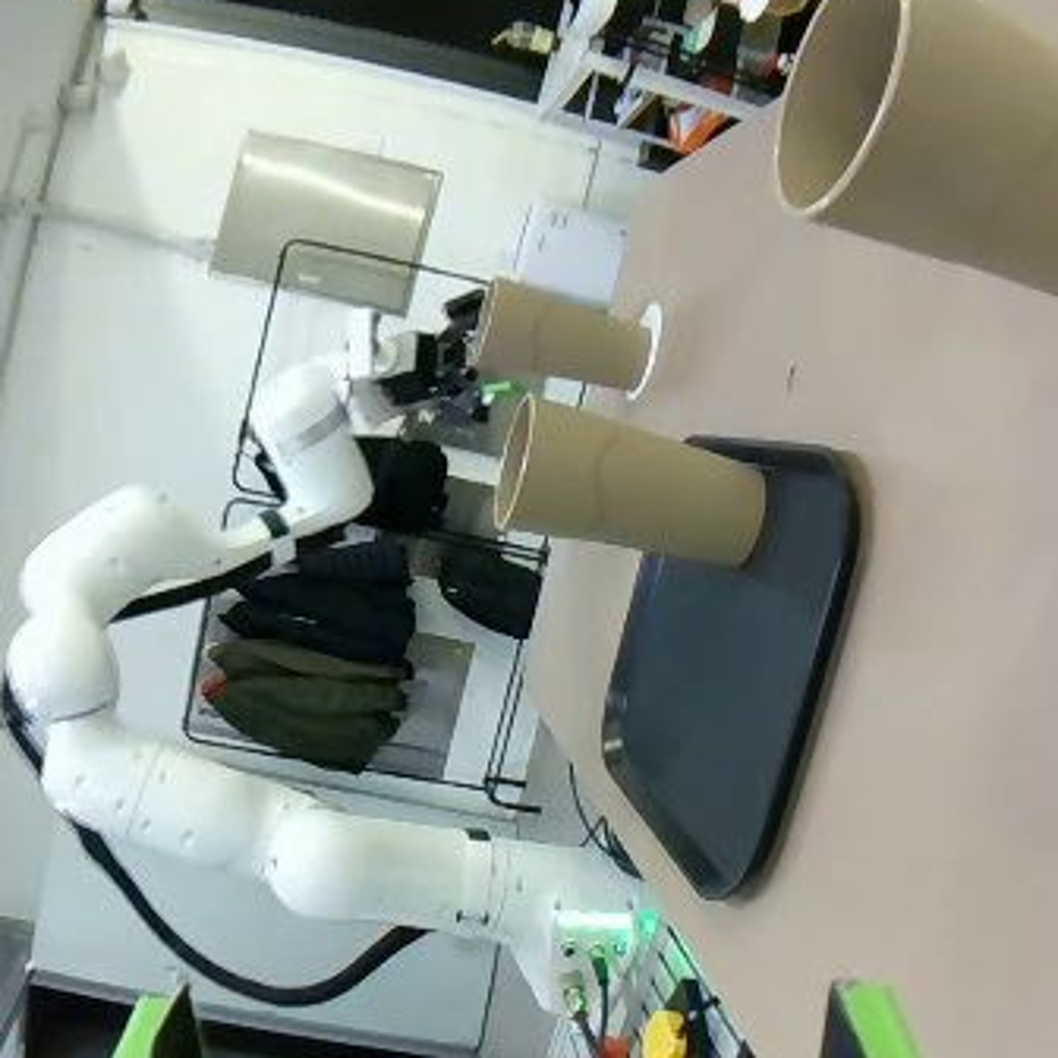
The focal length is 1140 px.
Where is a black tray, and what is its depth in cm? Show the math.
Pixel: (725, 650)
Opposite edges: (674, 855), (783, 444)
Apparent size = √((783 - 674)² + (855 - 444)²) = 425 px
Real size ≈ 26.5 cm
Depth = focal length × real size / apparent size = 1140 × 26.5 / 425 = 71.1 cm
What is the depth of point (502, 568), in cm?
439.0
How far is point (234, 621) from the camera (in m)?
4.214
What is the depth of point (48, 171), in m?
3.894
